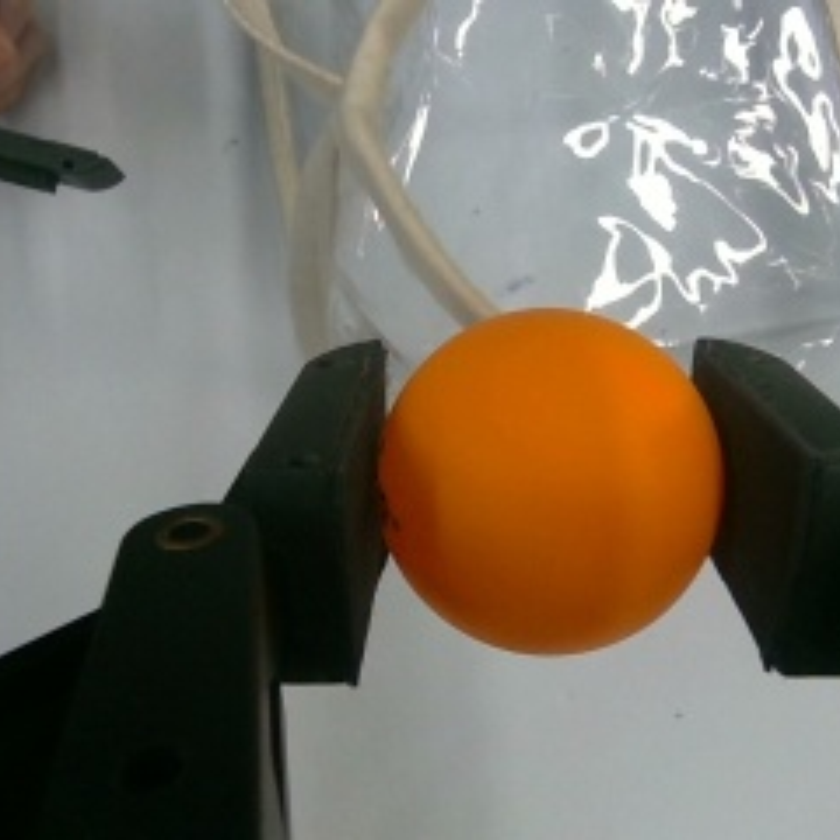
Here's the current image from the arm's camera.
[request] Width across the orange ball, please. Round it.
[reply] About 0.04 meters, judging by the image.
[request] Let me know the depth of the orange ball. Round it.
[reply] The orange ball sits about 0.09 meters away.
